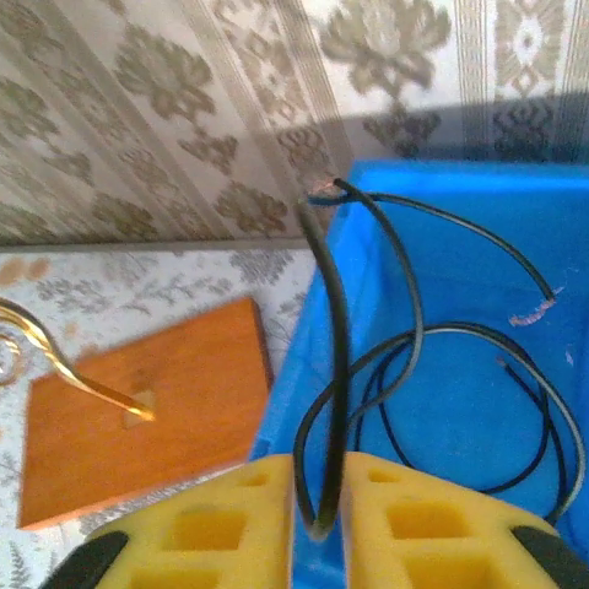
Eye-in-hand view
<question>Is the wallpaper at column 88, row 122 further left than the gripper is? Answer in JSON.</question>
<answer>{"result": true}</answer>
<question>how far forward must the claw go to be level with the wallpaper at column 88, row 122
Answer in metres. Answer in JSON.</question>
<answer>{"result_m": 0.306}</answer>
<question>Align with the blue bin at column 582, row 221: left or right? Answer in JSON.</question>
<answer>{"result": "right"}</answer>
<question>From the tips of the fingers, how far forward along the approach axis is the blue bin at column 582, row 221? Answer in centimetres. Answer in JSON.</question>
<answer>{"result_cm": 16.8}</answer>
